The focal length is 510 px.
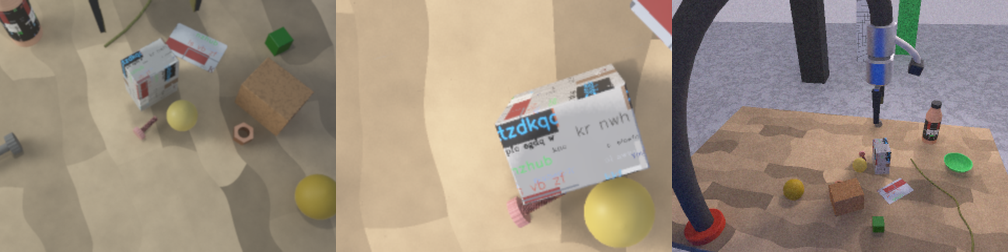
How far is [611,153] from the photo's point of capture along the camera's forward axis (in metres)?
0.231

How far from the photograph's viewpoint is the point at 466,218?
1.118 feet

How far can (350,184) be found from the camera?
13.61 inches

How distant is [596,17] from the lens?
0.990 feet

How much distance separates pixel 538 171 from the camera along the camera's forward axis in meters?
0.237

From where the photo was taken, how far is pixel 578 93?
0.239 metres

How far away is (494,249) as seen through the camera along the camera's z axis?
34.3cm

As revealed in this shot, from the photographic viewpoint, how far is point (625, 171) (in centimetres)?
23.2

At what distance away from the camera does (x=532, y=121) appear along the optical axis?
0.233 meters
